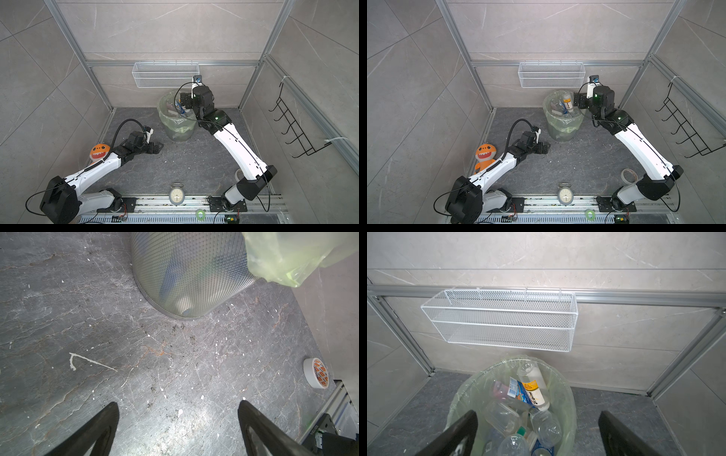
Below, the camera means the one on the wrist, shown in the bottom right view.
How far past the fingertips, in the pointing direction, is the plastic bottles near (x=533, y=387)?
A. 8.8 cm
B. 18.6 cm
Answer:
B
